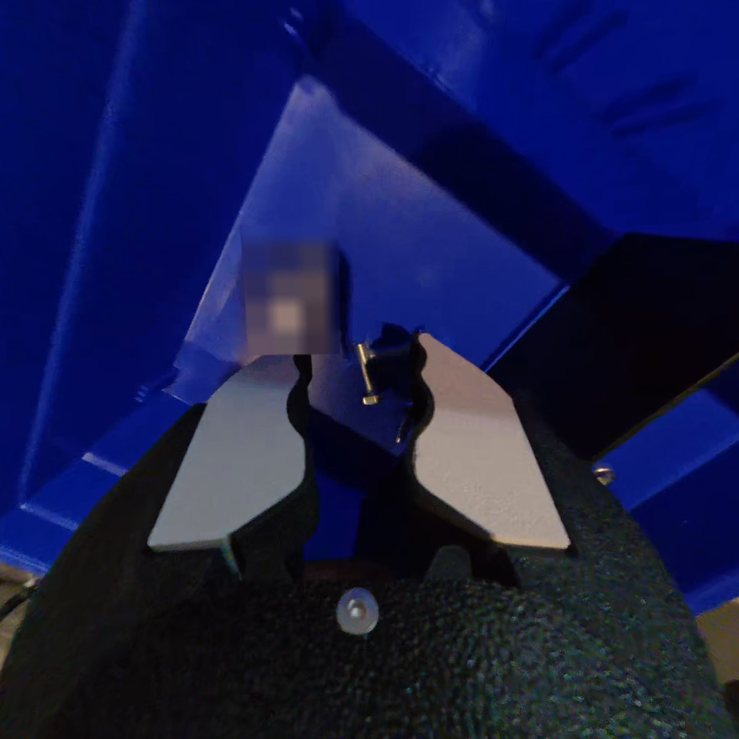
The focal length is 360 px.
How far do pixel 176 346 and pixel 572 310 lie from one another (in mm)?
178

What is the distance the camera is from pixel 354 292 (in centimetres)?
16.0

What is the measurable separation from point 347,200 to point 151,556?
0.435ft

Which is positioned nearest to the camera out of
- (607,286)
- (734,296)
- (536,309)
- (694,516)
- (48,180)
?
(48,180)

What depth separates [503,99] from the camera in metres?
0.107

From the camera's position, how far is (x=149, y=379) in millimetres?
165

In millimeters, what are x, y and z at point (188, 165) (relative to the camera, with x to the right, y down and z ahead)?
(-52, -59, 101)

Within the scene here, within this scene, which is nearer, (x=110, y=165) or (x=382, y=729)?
(x=382, y=729)

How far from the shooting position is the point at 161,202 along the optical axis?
99 millimetres

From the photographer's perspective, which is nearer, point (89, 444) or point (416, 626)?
point (416, 626)

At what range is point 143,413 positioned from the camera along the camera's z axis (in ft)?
0.573

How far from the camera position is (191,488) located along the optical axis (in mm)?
70

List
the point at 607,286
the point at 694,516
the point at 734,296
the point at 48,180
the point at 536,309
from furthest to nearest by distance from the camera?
the point at 694,516, the point at 536,309, the point at 607,286, the point at 734,296, the point at 48,180

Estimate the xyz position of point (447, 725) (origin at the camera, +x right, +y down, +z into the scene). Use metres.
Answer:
(0.009, 0.041, 0.041)

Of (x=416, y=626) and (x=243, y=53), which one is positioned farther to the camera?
(x=243, y=53)

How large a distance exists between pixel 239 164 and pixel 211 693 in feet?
0.463

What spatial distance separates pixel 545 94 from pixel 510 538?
10.8 centimetres

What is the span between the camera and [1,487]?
0.109 metres

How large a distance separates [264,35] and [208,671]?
14.0 cm

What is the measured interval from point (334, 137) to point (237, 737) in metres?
0.159

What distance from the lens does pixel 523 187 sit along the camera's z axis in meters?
0.137

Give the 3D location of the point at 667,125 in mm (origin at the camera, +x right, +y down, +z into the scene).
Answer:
(64, -52, 78)

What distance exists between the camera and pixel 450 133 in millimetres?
130
